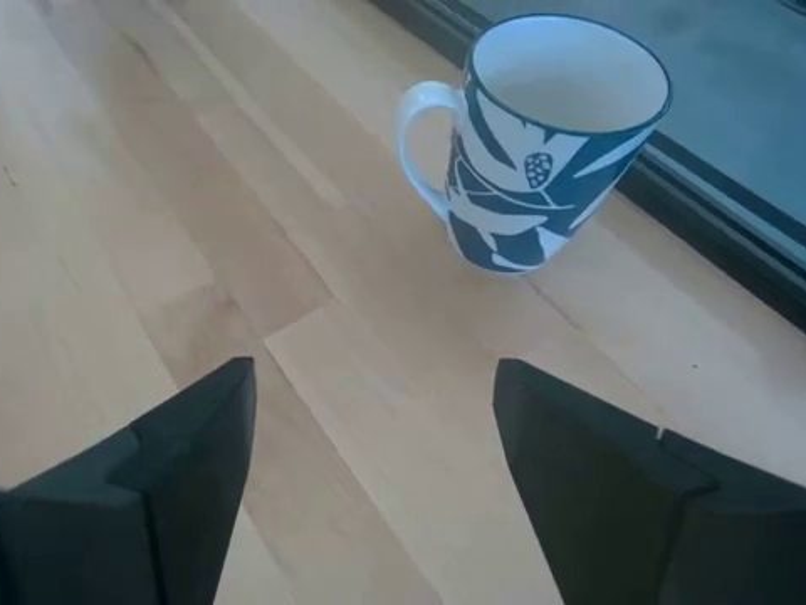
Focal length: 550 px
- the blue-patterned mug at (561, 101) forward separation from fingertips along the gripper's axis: 19.7 centimeters.
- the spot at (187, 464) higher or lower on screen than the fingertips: Lower.
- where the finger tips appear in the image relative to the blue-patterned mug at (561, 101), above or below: Below.
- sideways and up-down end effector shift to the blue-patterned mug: 10.9 centimeters to the right, then 5.4 centimeters up.
